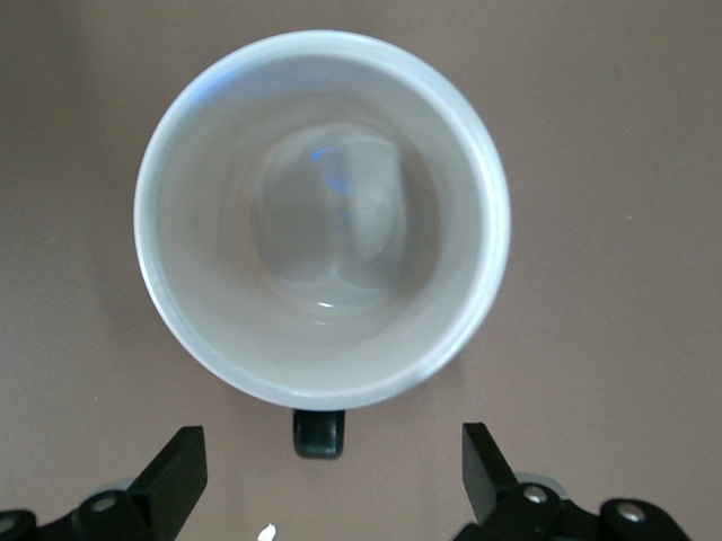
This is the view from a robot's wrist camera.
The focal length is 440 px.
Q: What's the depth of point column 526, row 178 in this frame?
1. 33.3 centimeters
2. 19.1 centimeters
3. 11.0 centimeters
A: 2
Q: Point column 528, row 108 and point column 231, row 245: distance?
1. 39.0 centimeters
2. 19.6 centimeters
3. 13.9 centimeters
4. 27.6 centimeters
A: 3
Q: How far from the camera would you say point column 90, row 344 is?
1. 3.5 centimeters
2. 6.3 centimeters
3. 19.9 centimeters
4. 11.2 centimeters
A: 3
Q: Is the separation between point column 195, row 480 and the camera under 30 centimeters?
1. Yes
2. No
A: 1
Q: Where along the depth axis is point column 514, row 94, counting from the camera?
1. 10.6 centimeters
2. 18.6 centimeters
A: 2
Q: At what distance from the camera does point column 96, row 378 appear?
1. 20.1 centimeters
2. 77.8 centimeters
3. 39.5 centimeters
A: 1
